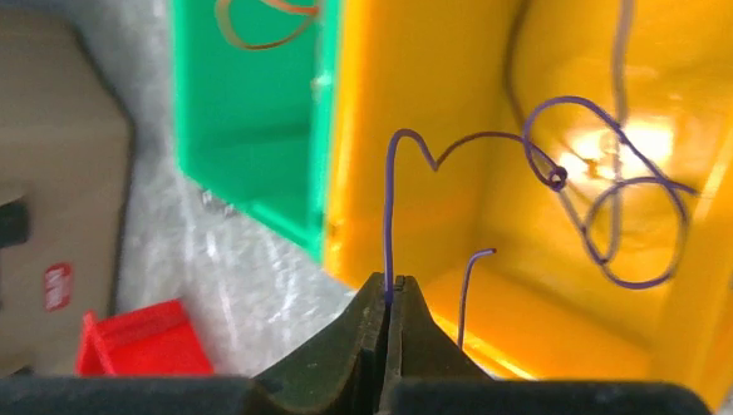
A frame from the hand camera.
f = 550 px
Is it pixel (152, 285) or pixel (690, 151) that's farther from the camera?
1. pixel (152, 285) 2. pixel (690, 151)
1.
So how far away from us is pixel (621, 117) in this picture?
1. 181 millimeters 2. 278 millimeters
1.
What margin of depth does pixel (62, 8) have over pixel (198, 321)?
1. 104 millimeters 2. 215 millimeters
1.
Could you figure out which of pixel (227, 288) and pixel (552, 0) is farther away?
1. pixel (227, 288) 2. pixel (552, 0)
1.
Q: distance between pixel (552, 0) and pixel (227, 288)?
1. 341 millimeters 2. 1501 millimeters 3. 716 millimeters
1.
